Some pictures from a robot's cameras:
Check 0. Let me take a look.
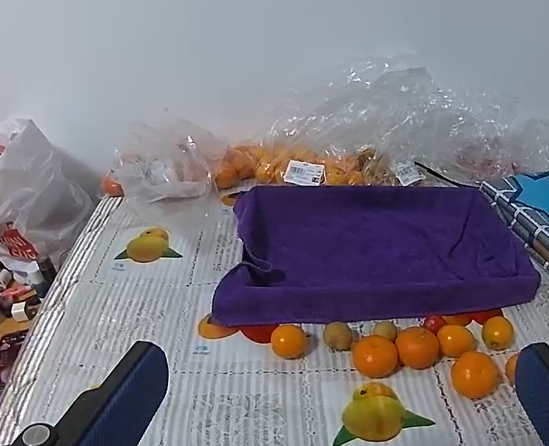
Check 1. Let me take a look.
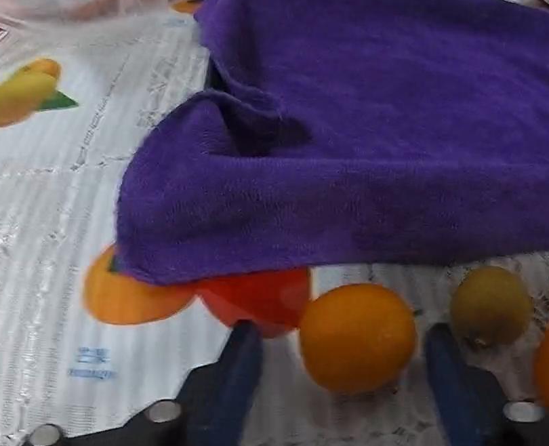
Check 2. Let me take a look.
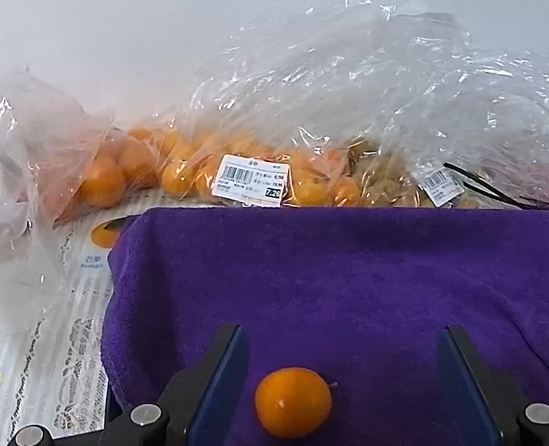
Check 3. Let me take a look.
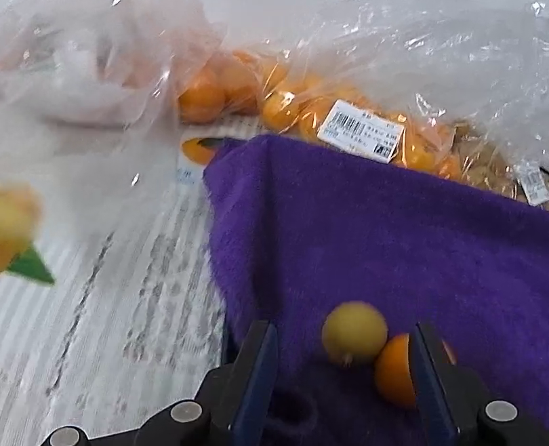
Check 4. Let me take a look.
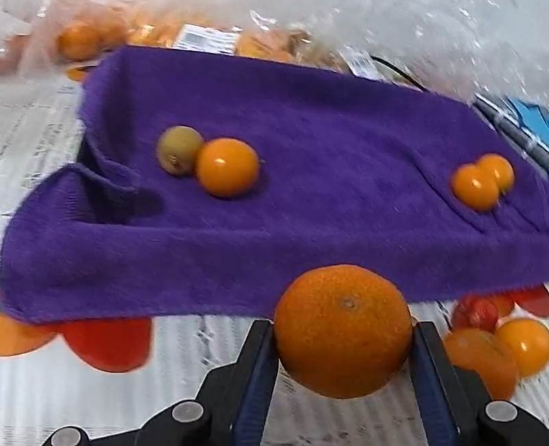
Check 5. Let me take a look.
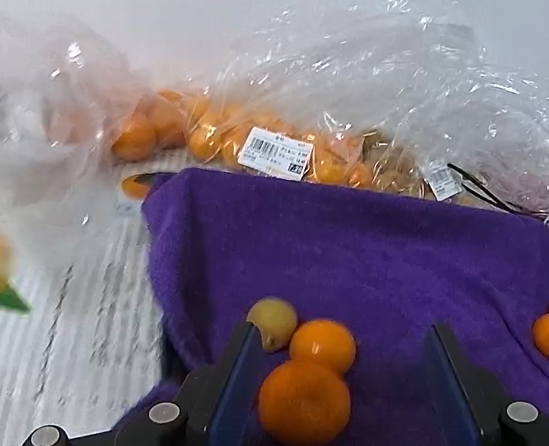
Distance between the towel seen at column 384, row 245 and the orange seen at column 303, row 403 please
About 176 millimeters, straight-line.
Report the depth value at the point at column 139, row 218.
It's about 283 millimeters away.
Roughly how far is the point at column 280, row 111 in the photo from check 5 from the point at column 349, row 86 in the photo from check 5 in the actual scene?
Best guess: 79 millimeters.
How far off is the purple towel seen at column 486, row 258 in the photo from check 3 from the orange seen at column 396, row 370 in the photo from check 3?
They're about 145 millimeters apart.
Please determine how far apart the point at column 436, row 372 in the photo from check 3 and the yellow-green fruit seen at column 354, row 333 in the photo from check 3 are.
The distance is about 70 millimeters.
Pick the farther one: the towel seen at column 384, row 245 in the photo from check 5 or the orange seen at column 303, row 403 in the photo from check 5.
The towel is farther.
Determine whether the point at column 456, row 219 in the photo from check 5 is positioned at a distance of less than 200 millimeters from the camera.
No.
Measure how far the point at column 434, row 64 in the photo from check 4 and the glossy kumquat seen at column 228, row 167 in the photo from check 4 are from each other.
Approximately 360 millimeters.
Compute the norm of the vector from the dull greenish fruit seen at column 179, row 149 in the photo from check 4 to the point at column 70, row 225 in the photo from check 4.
It comes to 89 millimeters.
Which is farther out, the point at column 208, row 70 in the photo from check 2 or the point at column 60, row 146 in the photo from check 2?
The point at column 208, row 70 in the photo from check 2 is the farther one.
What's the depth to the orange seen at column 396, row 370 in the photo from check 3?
Roughly 147 millimeters.
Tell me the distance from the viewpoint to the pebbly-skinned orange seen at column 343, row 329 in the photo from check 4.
106 millimeters or so.
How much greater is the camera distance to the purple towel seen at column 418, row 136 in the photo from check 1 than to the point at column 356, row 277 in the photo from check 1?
by 42 millimeters
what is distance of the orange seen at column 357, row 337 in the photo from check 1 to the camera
104 millimeters.
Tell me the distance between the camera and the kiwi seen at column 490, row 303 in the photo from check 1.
114 millimeters.
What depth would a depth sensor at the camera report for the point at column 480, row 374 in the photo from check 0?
Depth: 306 millimeters.
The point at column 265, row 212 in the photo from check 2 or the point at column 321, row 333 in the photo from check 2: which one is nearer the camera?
It looks like the point at column 321, row 333 in the photo from check 2 is nearer.
